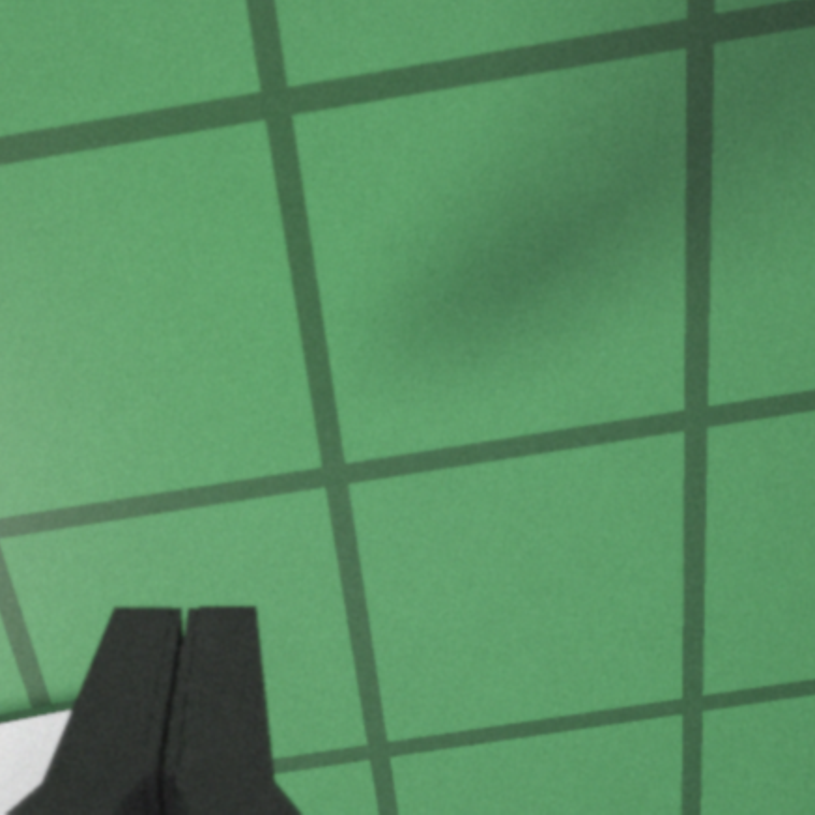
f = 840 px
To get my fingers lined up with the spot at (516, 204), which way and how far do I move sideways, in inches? 1.7 in to the right
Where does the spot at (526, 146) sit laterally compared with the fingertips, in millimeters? 44 mm to the right
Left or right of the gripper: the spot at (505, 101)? Right
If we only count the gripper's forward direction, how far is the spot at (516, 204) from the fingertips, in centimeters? Approx. 3.4 cm
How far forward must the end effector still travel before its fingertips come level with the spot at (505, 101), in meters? Approx. 0.034 m
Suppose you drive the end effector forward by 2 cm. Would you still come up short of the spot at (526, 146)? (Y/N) Y
